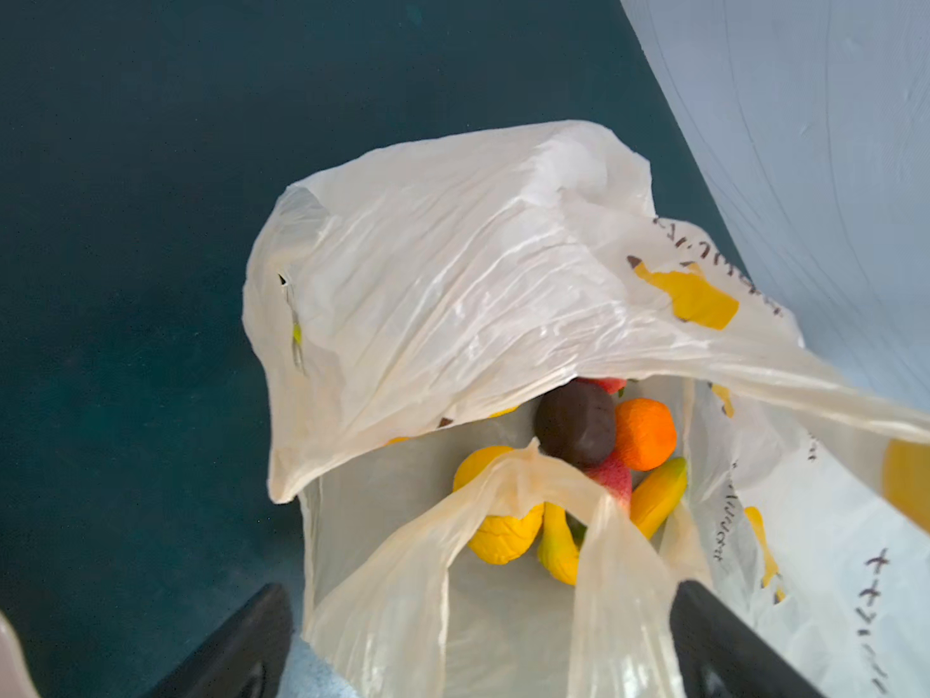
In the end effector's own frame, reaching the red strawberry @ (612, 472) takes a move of 98 millimeters right, 119 millimeters down and 194 millimeters forward.
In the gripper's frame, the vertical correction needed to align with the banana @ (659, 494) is 151 millimeters down.
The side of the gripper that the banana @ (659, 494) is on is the right.
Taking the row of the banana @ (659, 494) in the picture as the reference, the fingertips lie below it.
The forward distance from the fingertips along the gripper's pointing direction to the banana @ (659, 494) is 207 millimeters.
